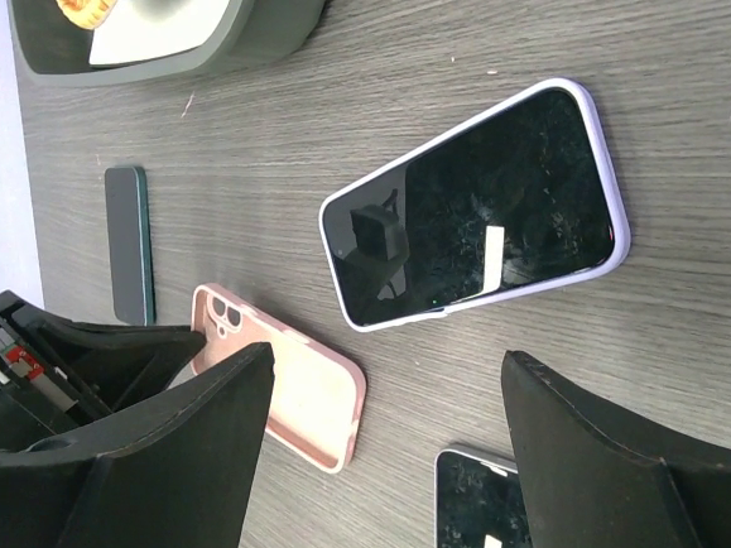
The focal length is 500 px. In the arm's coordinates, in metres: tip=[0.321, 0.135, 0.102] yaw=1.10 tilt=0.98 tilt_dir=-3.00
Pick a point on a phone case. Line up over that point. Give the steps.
Phone case: at (318, 397)
Going straight down, the gripper lands at: (519, 324)
Offset right in the image ≈ -0.131 m
Offset up in the image ≈ -0.061 m
Image right, in the arm's axes = (cos(yaw), sin(yaw)) = (cos(1.10), sin(1.10)) = (0.454, 0.891)
Image up, in the arm's axes = (-sin(yaw), cos(yaw)) = (-0.891, 0.454)
Move = offset right × image right + offset up × image up = -0.131 × (0.454, 0.891) + (-0.061) × (-0.891, 0.454) = (-0.005, -0.144) m
Goal = tip + move = (0.321, 0.135) + (-0.005, -0.144) = (0.316, -0.009) m
Length of the move = √((-0.005)² + (-0.144)²) = 0.144 m
Lined up before moving (within 0.02 m)? 0.144 ≥ 0.02, so no
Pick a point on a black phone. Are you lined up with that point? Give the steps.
Black phone: at (124, 182)
Going straight down, the gripper lands at: (519, 324)
Offset right in the image ≈ -0.377 m
Offset up in the image ≈ 0.085 m
Image right, in the arm's axes = (cos(yaw), sin(yaw)) = (cos(1.10), sin(1.10)) = (0.454, 0.891)
Image up, in the arm's axes = (-sin(yaw), cos(yaw)) = (-0.891, 0.454)
Move = offset right × image right + offset up × image up = -0.377 × (0.454, 0.891) + 0.085 × (-0.891, 0.454) = (-0.247, -0.297) m
Goal = tip + move = (0.321, 0.135) + (-0.247, -0.297) = (0.074, -0.162) m
Length of the move = √((-0.247)² + (-0.297)²) = 0.386 m
Lined up (within 0.02 m)? 0.386 ≥ 0.02, so no
